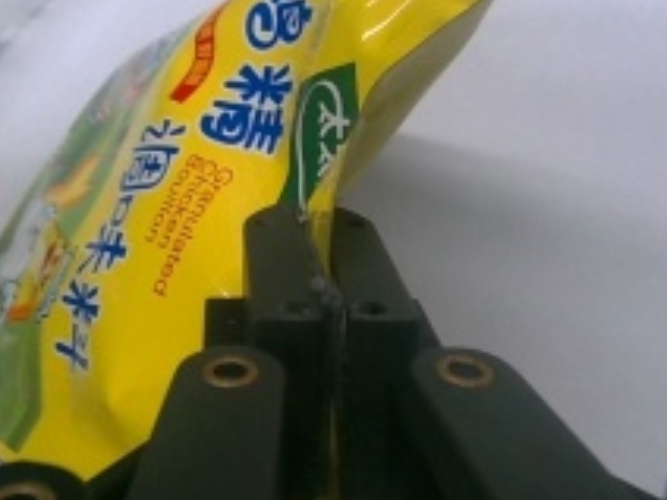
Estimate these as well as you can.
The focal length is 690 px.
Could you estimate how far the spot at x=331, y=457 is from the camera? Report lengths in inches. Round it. 3
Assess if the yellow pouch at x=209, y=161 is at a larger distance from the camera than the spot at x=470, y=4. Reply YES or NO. YES.
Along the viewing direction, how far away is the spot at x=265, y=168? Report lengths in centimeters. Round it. 12
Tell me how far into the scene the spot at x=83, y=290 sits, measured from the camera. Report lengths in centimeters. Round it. 14
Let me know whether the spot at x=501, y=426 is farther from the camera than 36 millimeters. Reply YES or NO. YES.
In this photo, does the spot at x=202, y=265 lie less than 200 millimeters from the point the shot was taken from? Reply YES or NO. YES.
